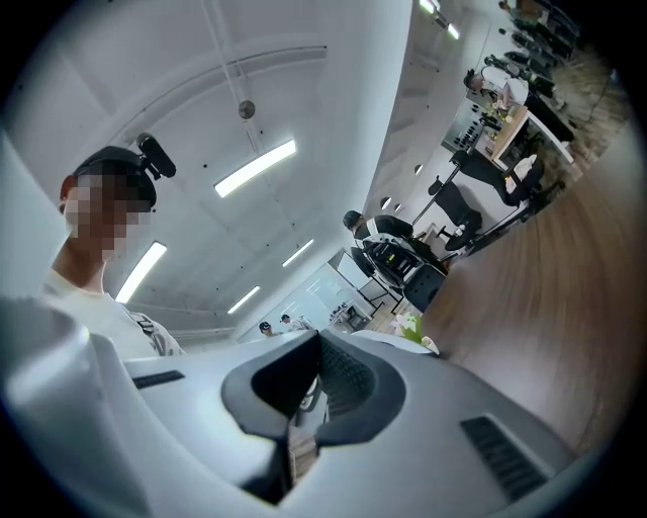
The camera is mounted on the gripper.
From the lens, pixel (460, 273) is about 0.5 metres away.
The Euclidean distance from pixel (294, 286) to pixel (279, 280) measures 0.6 metres.
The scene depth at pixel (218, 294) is 4.3 metres.
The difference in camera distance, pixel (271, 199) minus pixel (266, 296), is -1.9 metres.
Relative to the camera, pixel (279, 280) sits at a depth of 5.5 metres.
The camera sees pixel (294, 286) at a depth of 5.3 metres.
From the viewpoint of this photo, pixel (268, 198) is 3.3 metres away.
